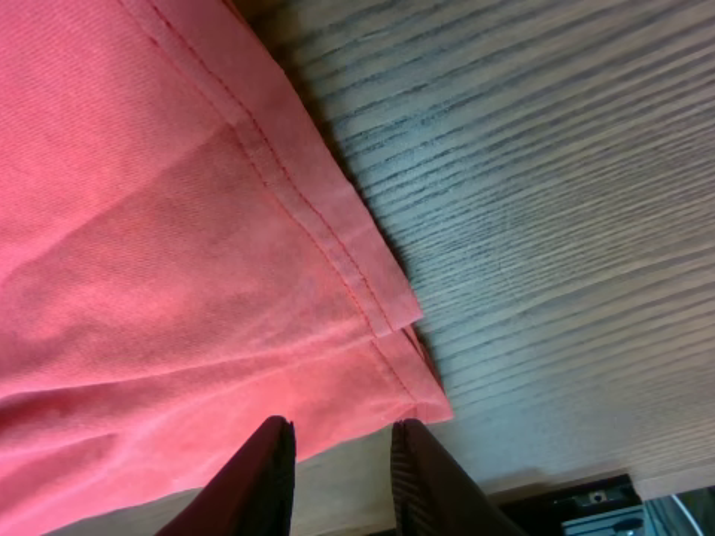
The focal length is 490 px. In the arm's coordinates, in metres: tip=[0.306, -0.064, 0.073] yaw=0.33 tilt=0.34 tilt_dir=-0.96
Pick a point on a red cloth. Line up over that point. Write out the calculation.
Red cloth: pixel (139, 285)
Going straight down, the gripper lands at: (319, 220)
Gap right in the picture ≈ -0.057 m
Gap up in the picture ≈ -0.014 m
Picture right, in the arm's axes = (cos(yaw), sin(yaw)) = (cos(0.33), sin(0.33)) = (0.946, 0.324)
Picture up, in the arm's axes = (-sin(yaw), cos(yaw)) = (-0.324, 0.946)
Move = gap right × picture right + gap up × picture up = -0.057 × (0.946, 0.324) + (-0.014) × (-0.324, 0.946) = (-0.049, -0.032) m
Goal = tip + move = (0.306, -0.064) + (-0.049, -0.032) = (0.257, -0.096) m
Distance to move = √((-0.049)² + (-0.032)²) = 0.059 m
Lined up before the move (within 0.02 m)? 0.059 ≥ 0.02, so no
